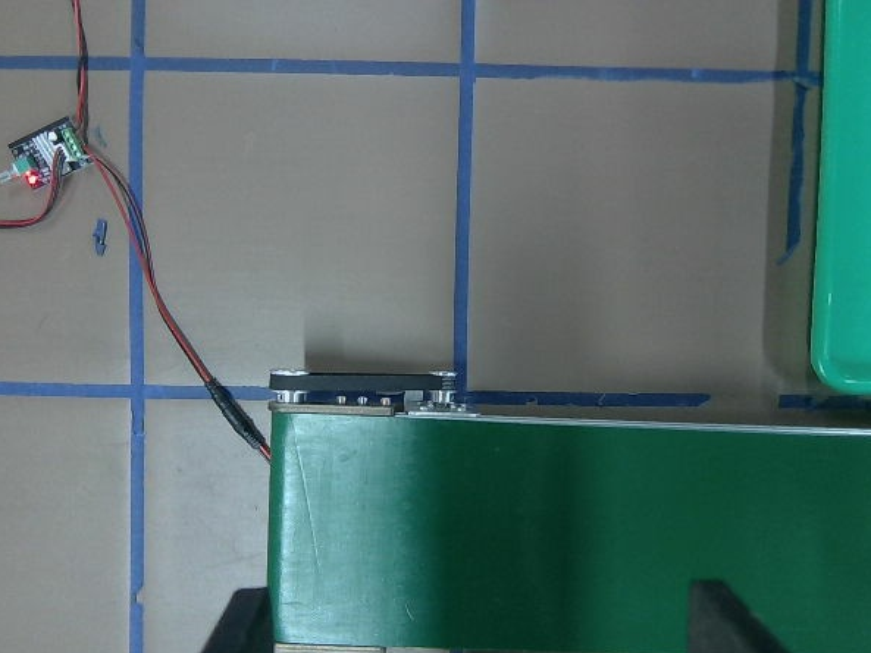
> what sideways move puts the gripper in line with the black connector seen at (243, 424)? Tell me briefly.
Looks like 147 mm to the left.
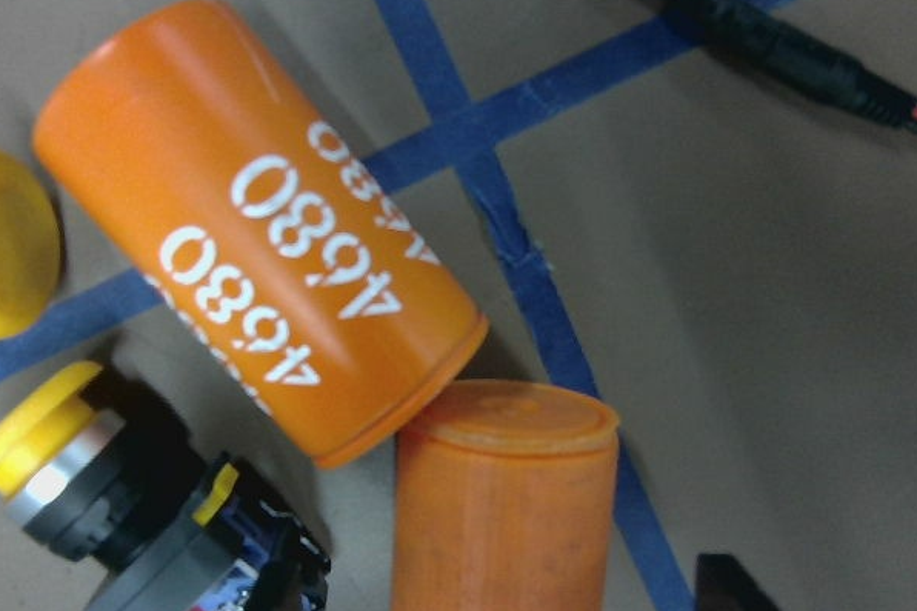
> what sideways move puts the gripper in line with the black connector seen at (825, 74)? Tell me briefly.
Looks like 73 mm to the right.
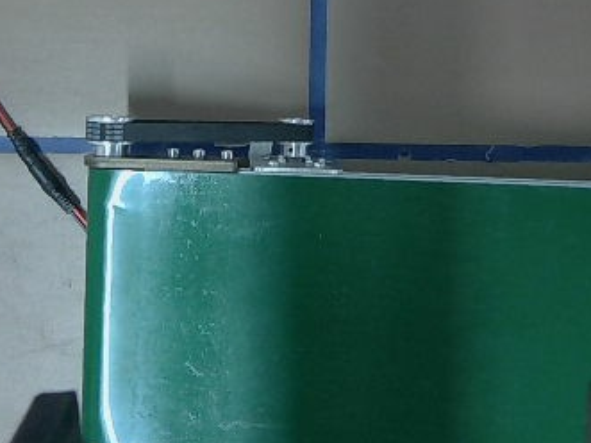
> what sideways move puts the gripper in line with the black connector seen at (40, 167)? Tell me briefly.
Looks like 150 mm to the left.
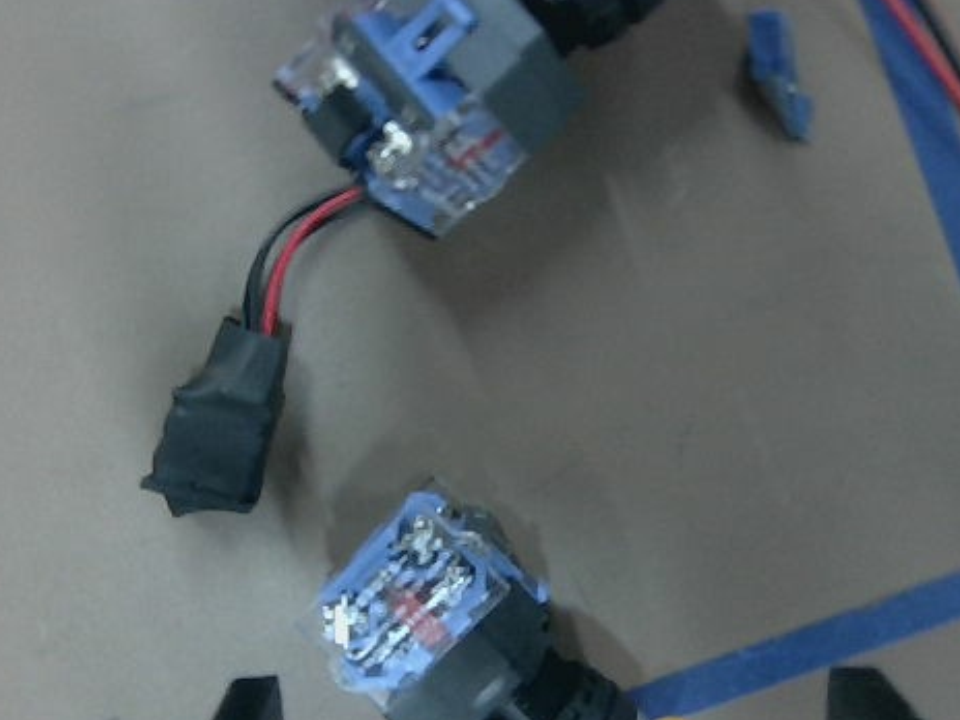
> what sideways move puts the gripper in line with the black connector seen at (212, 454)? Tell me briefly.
Looks like 62 mm to the left.
